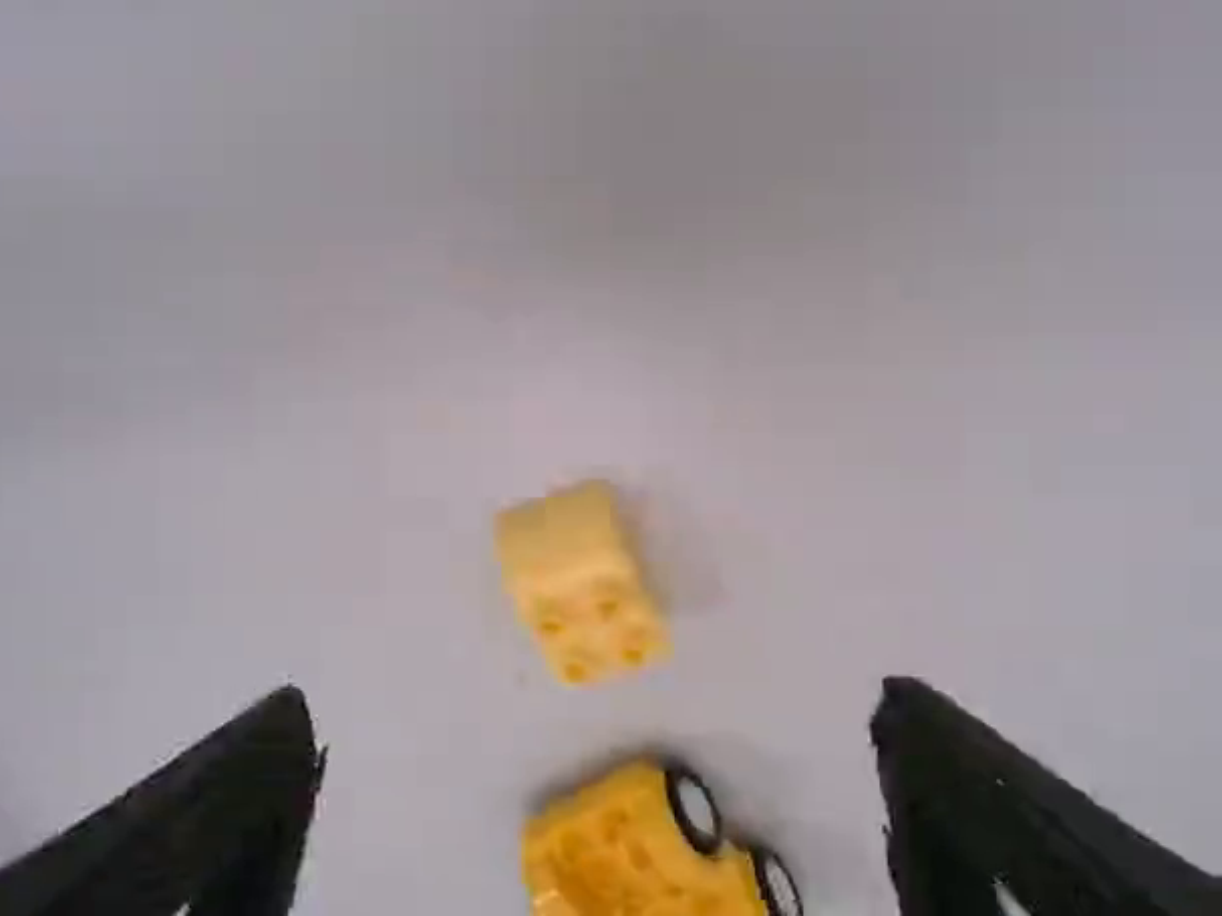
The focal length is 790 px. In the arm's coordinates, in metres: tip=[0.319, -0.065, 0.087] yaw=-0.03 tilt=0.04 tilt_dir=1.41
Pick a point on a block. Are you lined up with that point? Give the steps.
Block: pixel (582, 584)
Where the gripper would land: (595, 394)
Gap right in the image ≈ -0.004 m
Gap up in the image ≈ -0.045 m
Image right, in the arm's axes = (cos(yaw), sin(yaw)) = (cos(-0.03), sin(-0.03)) = (1.000, -0.030)
Image up, in the arm's axes = (-sin(yaw), cos(yaw)) = (0.030, 1.000)
Move = gap right × image right + gap up × image up = -0.004 × (1.000, -0.030) + (-0.045) × (0.030, 1.000) = (-0.005, -0.045) m
New position = tip + move = (0.319, -0.065) + (-0.005, -0.045) = (0.314, -0.110) m
Distance to move = √((-0.005)² + (-0.045)²) = 0.045 m
Lined up (within 0.02 m)? 0.045 ≥ 0.02, so no
